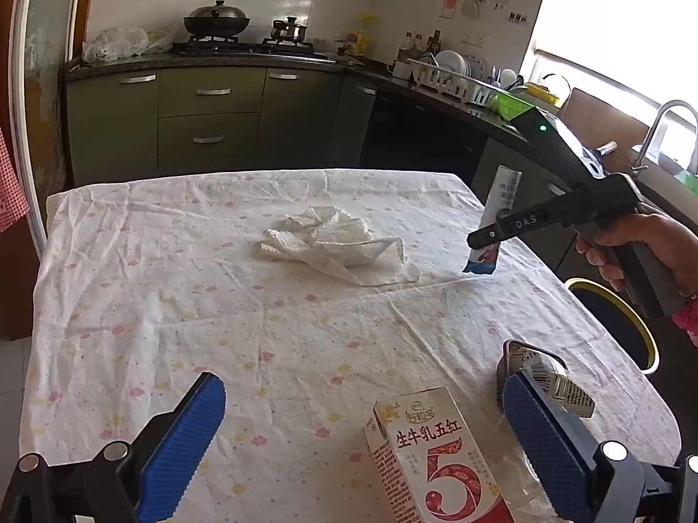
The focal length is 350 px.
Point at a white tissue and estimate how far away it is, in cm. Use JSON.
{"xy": [326, 239], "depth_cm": 35.2}
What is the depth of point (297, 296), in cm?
30.2
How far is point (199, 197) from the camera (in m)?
0.368
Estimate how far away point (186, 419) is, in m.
0.082
